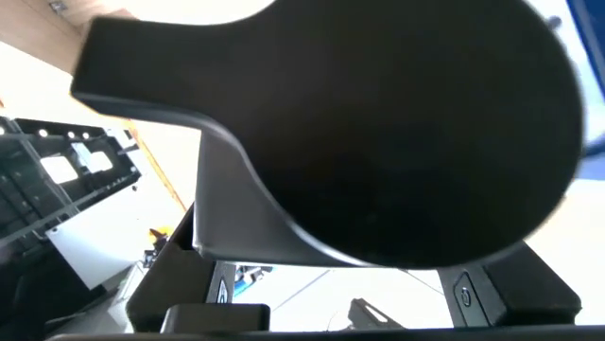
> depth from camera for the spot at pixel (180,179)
That's 70.0 centimetres.
